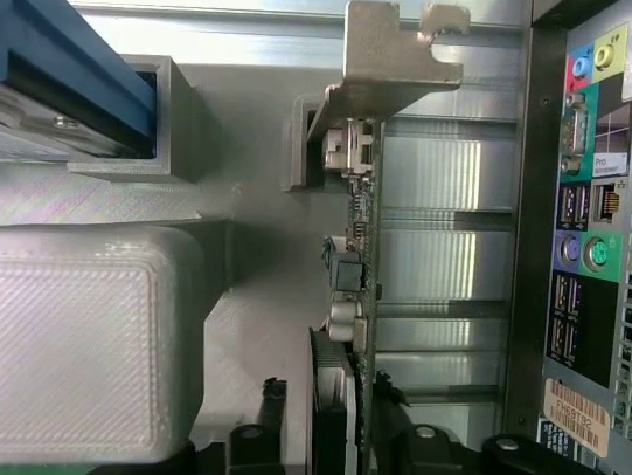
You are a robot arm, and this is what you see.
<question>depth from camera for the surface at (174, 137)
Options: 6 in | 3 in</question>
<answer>6 in</answer>
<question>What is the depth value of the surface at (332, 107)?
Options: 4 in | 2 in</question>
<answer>4 in</answer>
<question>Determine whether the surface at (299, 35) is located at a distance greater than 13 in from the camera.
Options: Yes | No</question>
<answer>No</answer>
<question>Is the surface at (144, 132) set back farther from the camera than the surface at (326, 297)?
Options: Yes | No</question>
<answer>No</answer>
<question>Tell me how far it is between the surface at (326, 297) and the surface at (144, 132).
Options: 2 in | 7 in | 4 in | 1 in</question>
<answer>4 in</answer>
